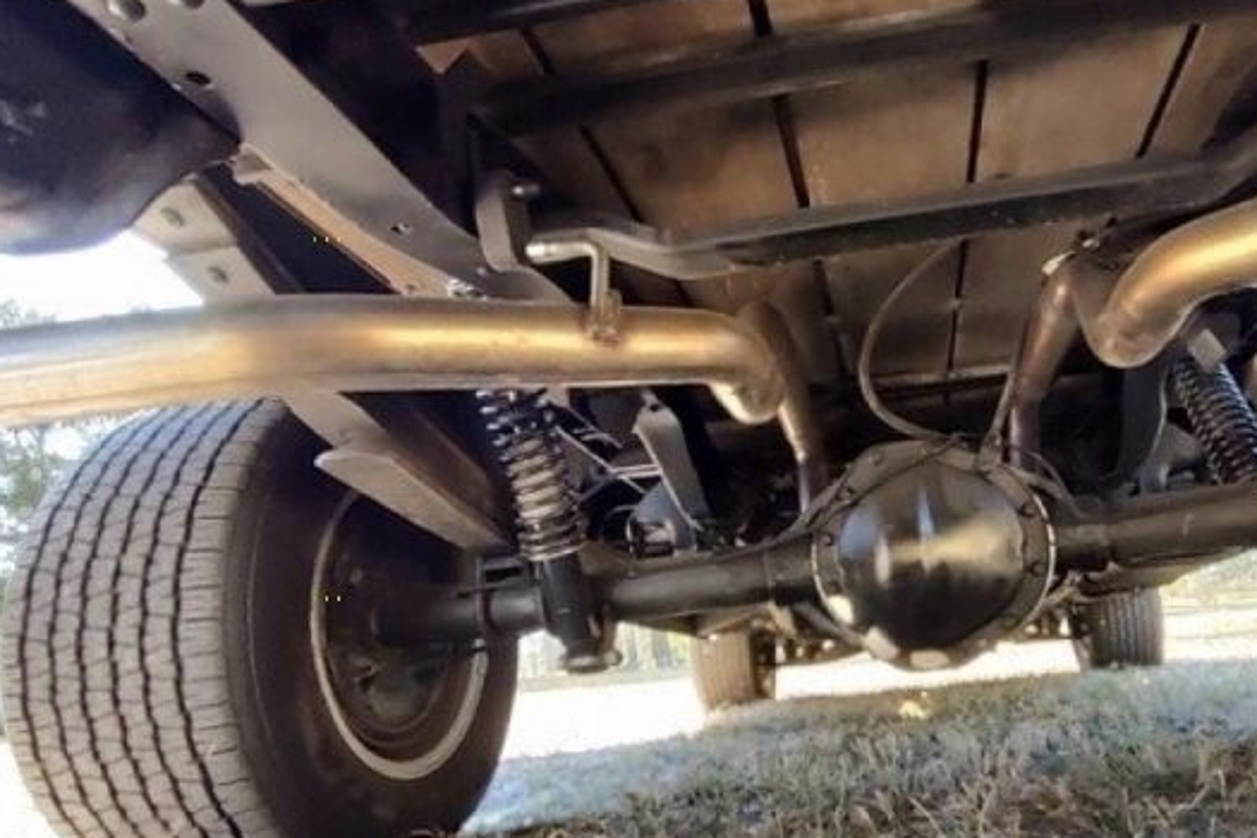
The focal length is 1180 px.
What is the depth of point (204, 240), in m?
0.988
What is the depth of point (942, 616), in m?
1.360
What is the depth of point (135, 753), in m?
1.244
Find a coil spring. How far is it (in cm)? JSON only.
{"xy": [532, 472], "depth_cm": 129.1}
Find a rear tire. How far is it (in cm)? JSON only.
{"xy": [233, 662], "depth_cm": 124.2}
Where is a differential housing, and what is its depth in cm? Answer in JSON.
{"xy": [932, 551], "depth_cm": 134.5}
